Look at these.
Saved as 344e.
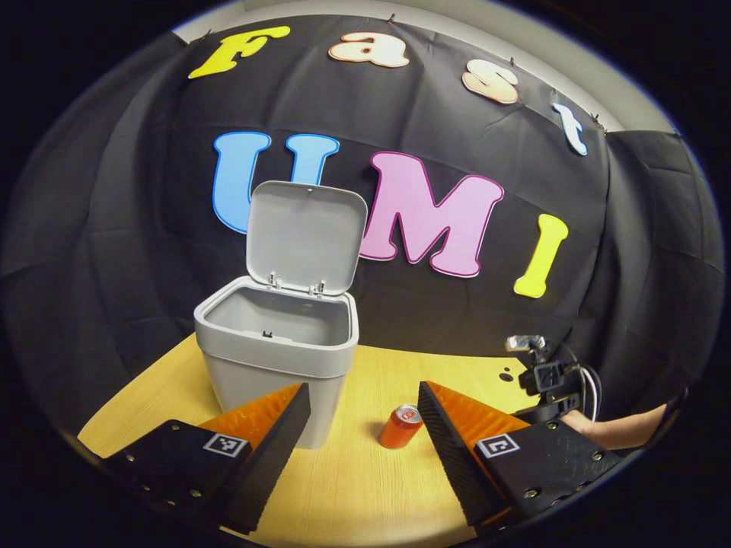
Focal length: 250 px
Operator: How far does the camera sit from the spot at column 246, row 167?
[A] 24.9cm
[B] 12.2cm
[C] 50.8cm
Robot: [C]
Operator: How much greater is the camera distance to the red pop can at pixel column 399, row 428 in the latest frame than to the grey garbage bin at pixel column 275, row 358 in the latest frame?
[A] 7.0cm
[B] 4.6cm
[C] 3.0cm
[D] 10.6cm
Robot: [D]
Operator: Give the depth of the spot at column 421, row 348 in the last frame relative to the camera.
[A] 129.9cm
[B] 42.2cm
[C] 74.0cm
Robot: [C]
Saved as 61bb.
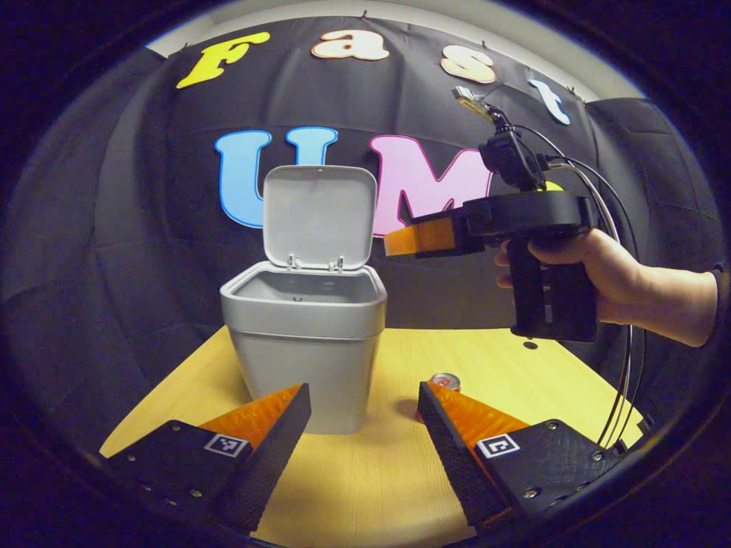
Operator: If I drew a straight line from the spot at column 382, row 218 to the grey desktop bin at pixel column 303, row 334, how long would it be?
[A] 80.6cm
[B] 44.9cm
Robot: [B]
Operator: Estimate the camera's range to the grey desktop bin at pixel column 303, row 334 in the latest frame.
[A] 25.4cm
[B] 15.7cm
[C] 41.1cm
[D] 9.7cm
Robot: [A]
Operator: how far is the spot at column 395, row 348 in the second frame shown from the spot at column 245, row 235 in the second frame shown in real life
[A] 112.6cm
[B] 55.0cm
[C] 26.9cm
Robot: [B]
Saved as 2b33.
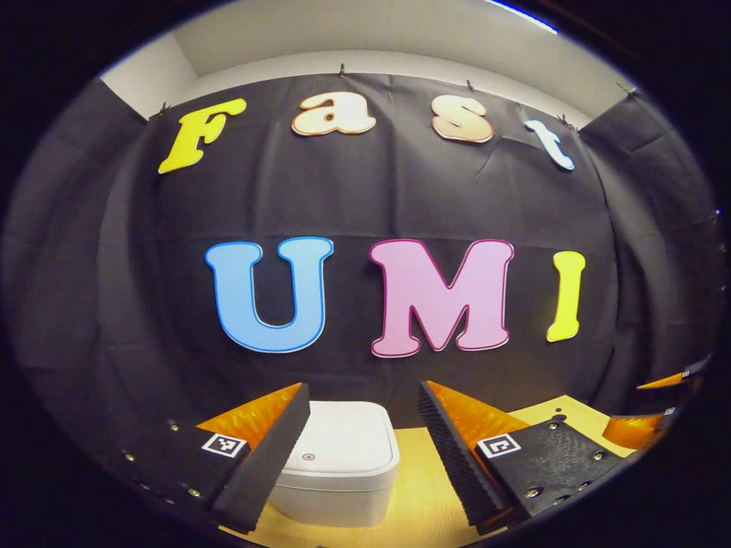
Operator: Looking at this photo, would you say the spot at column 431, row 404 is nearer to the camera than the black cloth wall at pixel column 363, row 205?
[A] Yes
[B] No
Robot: [A]
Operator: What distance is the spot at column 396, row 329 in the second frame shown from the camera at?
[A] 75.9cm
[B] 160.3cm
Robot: [A]
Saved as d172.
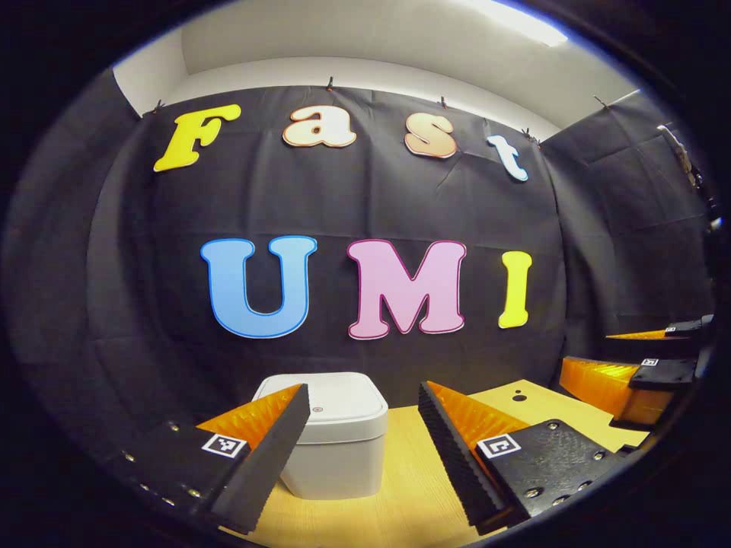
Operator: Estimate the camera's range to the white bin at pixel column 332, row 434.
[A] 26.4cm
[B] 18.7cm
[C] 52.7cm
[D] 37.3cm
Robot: [A]
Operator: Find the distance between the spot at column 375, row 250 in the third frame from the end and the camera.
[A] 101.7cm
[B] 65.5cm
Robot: [B]
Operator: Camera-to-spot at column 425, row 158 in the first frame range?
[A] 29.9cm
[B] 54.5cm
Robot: [B]
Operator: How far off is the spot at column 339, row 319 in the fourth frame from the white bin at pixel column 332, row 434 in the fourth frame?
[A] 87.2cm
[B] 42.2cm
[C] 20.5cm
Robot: [B]
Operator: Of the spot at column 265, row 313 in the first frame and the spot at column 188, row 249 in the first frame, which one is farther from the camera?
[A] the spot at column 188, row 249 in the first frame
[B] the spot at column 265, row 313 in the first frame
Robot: [A]
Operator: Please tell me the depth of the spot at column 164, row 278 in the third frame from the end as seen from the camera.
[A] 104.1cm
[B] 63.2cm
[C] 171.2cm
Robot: [B]
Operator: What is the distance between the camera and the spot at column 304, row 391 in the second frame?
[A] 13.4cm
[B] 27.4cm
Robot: [A]
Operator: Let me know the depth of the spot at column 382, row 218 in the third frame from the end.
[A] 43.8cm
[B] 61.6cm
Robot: [B]
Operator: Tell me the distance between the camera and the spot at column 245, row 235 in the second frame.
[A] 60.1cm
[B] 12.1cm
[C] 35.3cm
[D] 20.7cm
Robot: [A]
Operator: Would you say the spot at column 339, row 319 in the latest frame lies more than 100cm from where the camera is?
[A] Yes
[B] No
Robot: [B]
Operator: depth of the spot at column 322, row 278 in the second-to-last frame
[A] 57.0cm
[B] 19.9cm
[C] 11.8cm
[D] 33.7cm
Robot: [A]
